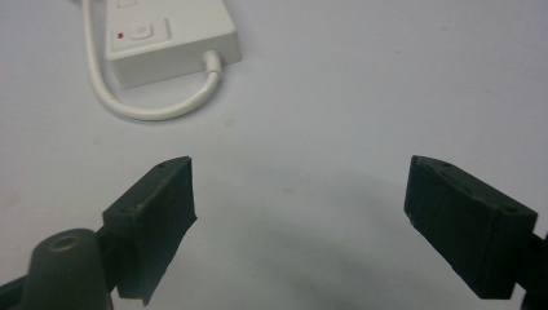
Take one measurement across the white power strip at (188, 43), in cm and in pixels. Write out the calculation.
Real span ≈ 8.6 cm
Endpoints: (106, 43), (238, 43)
Span in the image = 238 − 106 = 132 px
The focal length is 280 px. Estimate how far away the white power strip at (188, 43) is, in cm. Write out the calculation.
Distance from the camera = focal length × real span ÷ span in the image = 280 × 8.6 ÷ 132 = 18.2 cm
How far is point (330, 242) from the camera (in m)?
0.128
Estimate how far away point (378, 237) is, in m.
0.129
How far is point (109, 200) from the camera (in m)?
0.144
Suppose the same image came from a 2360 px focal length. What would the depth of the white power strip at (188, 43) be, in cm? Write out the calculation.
Distance from the camera = focal length × real span ÷ span in the image = 2360 × 8.6 ÷ 132 = 153.8 cm
